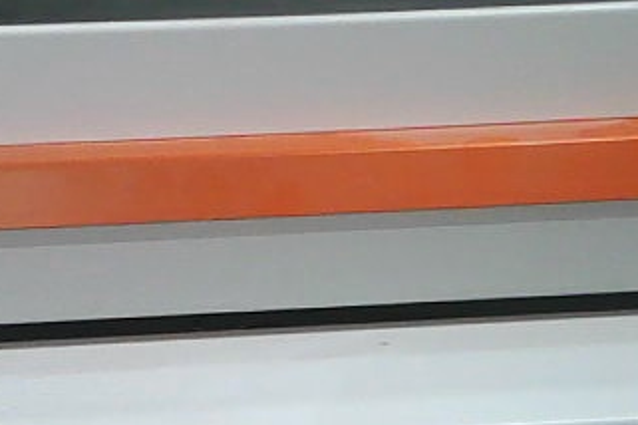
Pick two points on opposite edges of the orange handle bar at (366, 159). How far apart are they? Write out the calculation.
Real span: about 2.6 cm
Edge pixels: (365, 131), (369, 210)
Apparent span = sqrt((369 - 365)^2 + (210 - 131)^2) = 79 px
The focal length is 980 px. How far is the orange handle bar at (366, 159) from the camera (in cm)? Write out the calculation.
Depth = focal length * real span / apparent span = 980 * 2.6 / 79 = 32.3 cm
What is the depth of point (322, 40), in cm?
30.7
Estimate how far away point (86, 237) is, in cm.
32.0
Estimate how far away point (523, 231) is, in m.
0.323
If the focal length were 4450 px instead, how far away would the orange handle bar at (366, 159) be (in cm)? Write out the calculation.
Depth = focal length * real span / apparent span = 4450 * 2.6 / 79 = 146.5 cm
